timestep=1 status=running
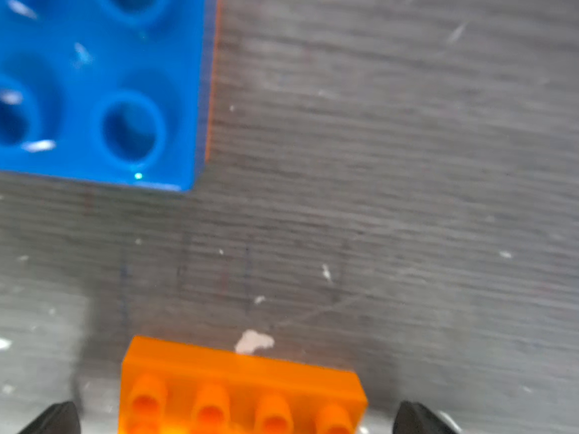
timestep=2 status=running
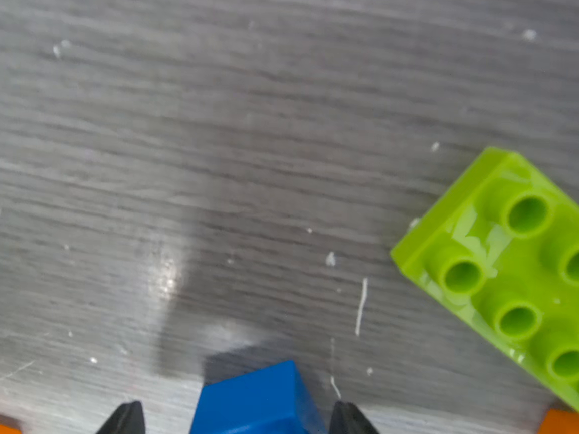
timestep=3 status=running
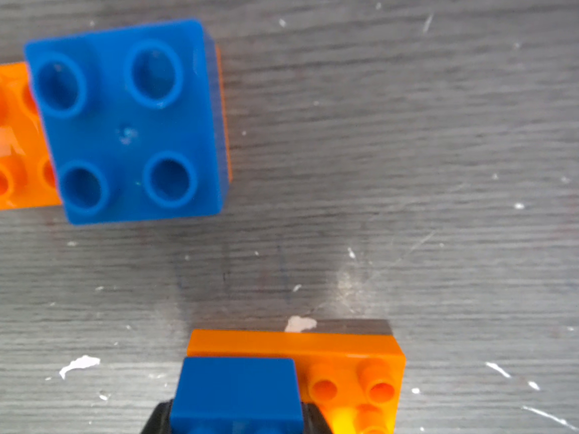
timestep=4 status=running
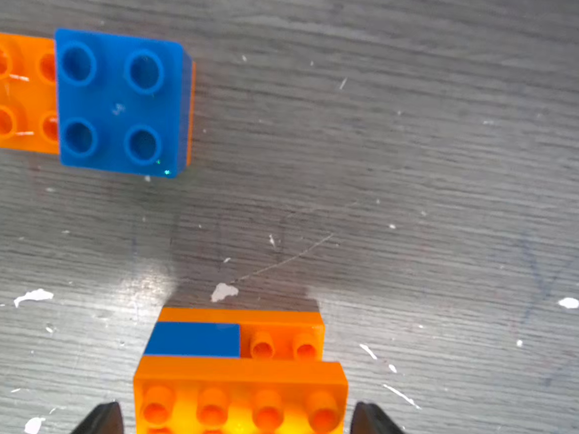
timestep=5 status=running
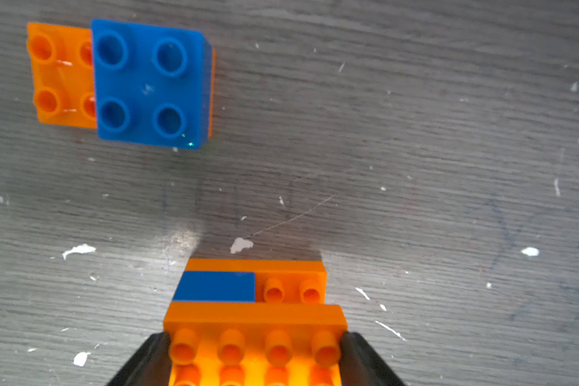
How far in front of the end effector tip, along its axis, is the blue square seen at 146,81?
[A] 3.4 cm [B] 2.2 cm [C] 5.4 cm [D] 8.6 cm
B
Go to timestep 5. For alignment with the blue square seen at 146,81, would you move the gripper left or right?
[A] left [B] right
A
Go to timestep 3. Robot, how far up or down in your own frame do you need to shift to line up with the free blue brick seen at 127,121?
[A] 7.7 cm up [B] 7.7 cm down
A
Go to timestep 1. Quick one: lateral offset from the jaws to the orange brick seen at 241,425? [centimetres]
0.3 cm left.
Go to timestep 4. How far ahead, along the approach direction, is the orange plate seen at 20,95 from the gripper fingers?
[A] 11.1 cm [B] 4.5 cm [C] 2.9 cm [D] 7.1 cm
B
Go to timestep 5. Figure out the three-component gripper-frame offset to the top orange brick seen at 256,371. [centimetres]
0.4 cm left, 0.4 cm down, 0.6 cm back.
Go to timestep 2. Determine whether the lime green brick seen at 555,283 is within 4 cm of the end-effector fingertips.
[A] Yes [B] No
B
